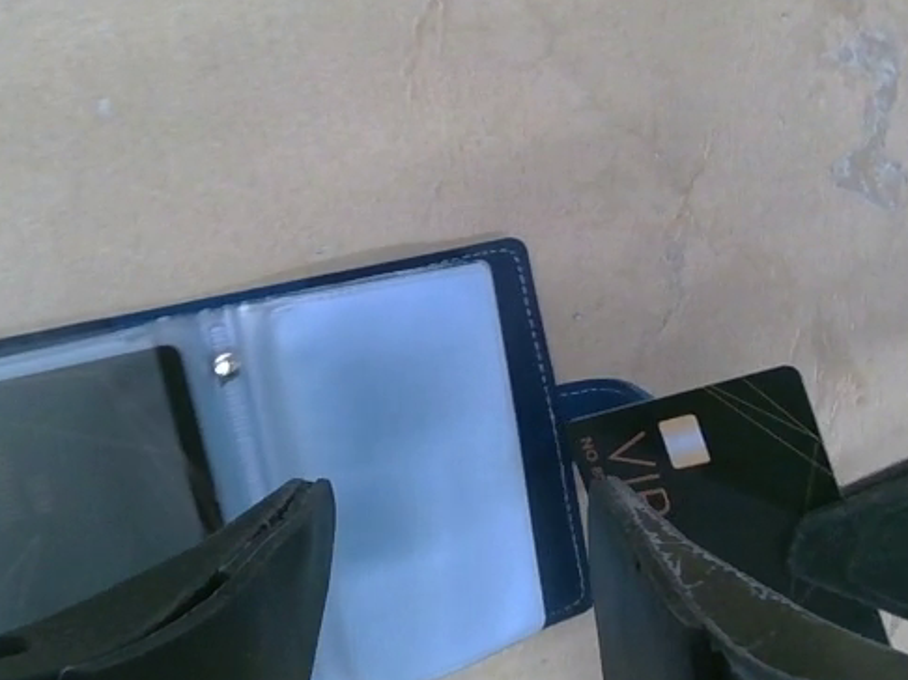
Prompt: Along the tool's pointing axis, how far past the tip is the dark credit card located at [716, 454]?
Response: 0.016 m

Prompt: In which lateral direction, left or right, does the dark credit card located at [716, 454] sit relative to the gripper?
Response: Right

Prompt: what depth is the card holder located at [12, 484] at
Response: 0.157 m

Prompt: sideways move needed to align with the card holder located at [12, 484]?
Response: Left by 0.088 m

